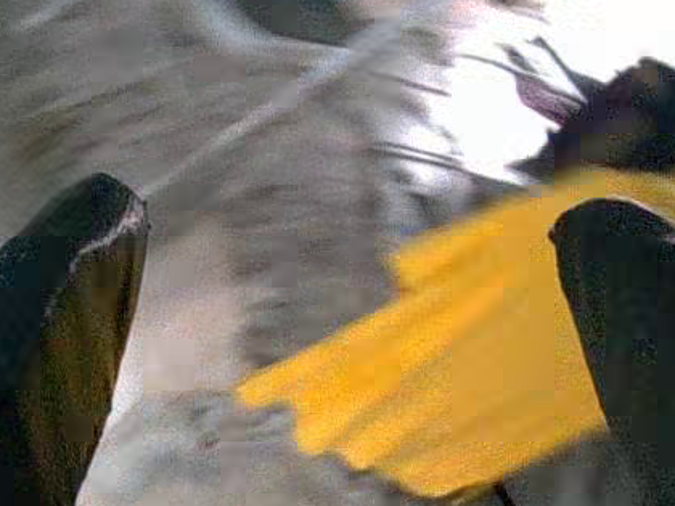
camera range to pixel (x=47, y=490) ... 7 centimeters
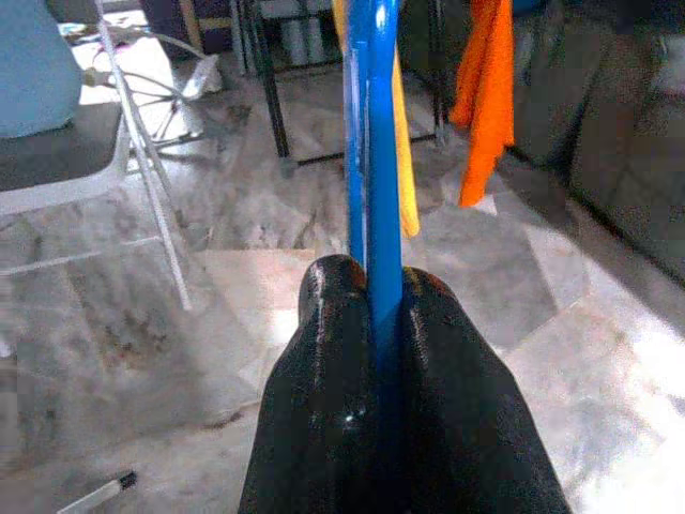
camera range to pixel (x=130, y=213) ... 121 centimeters
